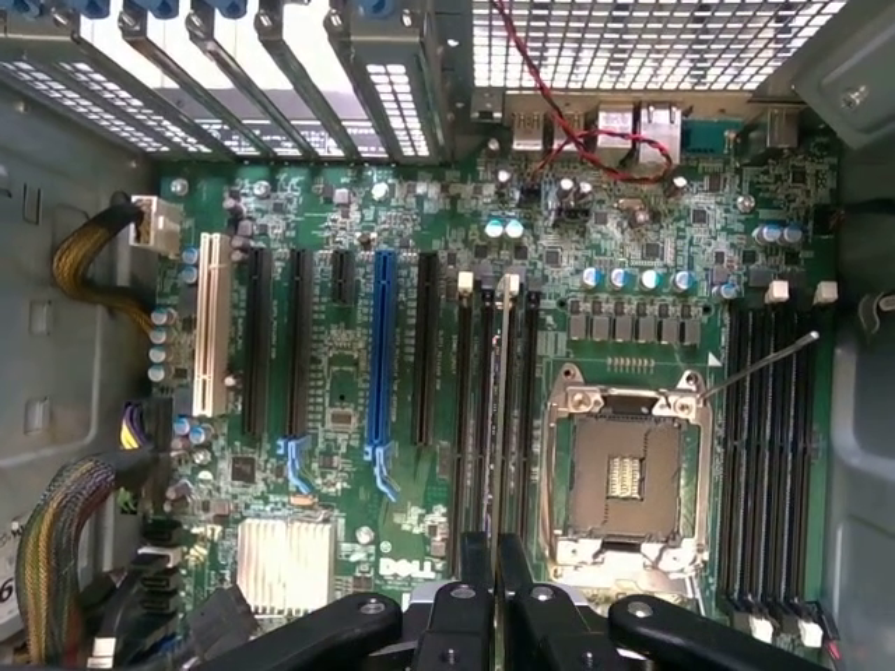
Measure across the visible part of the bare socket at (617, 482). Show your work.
Actual size ≈ 7.8 cm
Endpoints: (539, 479), (708, 486)
Apparent size = √((708 − 539)² + (486 − 479)²) = 169 px
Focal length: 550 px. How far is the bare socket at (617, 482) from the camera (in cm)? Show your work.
Distance from the camera = focal length × actual size ÷ apparent size = 550 × 7.8 ÷ 169 = 25.4 cm
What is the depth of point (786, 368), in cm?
25.0
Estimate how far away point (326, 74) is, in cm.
18.0
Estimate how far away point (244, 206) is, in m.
0.269
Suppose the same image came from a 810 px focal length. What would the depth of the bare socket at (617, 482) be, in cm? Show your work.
Distance from the camera = focal length × actual size ÷ apparent size = 810 × 7.8 ÷ 169 = 37.4 cm
